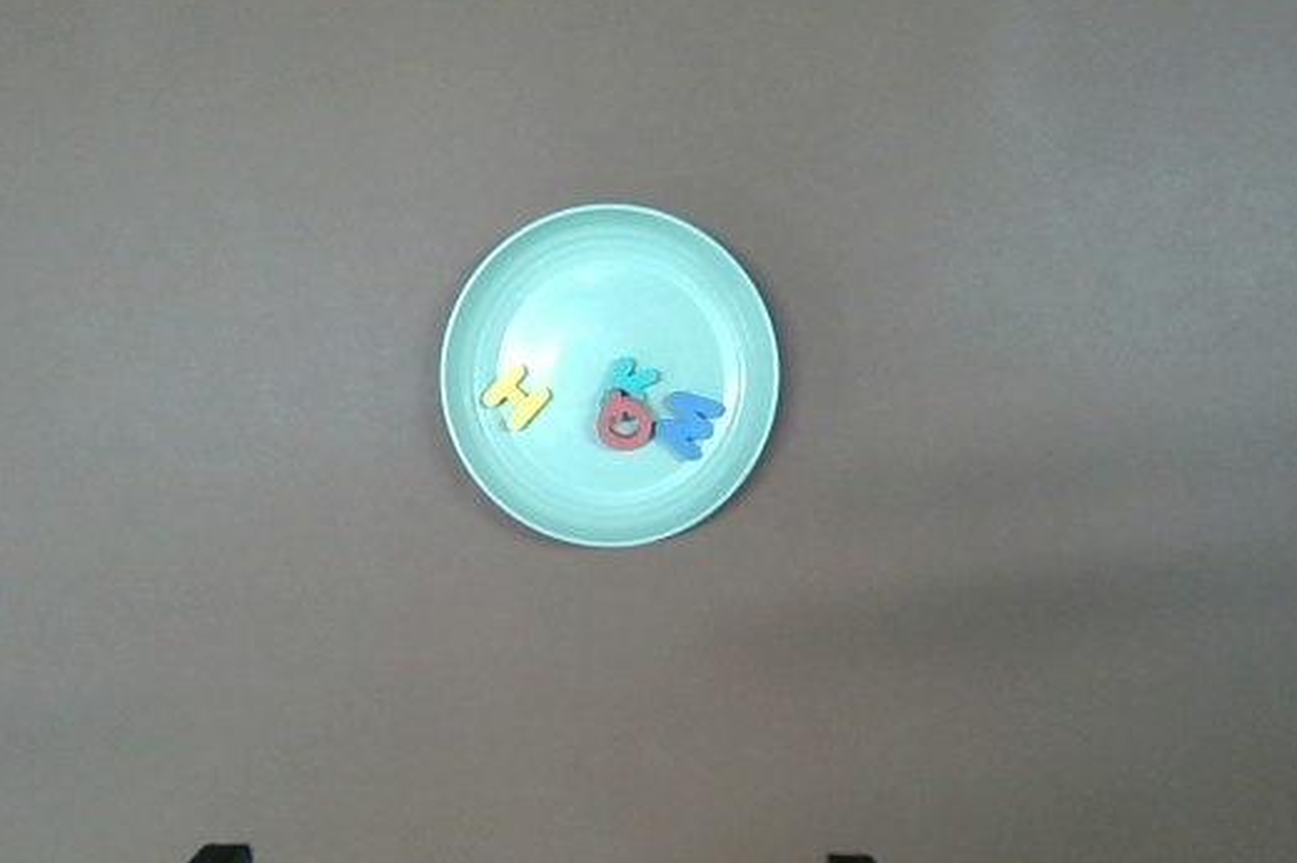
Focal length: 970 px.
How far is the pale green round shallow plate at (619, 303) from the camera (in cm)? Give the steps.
Real size ≈ 19.9 cm
Opposite edges: (609, 205), (609, 544)
Size in the image = 544 − 205 = 339 px
Depth = focal length × real size ÷ size in the image = 970 × 19.9 ÷ 339 = 56.9 cm
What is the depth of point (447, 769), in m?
0.631
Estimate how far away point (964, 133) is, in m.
0.567
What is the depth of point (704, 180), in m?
0.575
